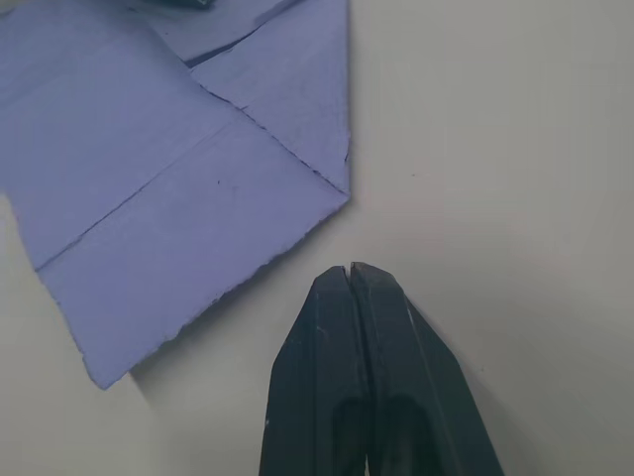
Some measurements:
Distance of pixel (236,63) from camera < 300mm? Yes or no?
Answer:
yes
What's the extra depth of pixel (120,210) beyond pixel (147,394)? Reply in plain English.
Answer:
My estimate is 24mm.
For my depth test, please say which of pixel (351,50) and pixel (299,353) is the farther object. Reply in plain English.
Answer:
Pixel (351,50) is farther.
Depth of pixel (268,261) from the viewer? Reply in plain English.
Answer:
108mm, roughly.
Could you estimate how far pixel (266,54) is from the camera? Reply in plain English.
Answer:
It's roughly 135mm from the lens.
distance from pixel (268,261) to pixel (147,394)? Reply in plain English.
Answer:
approx 49mm
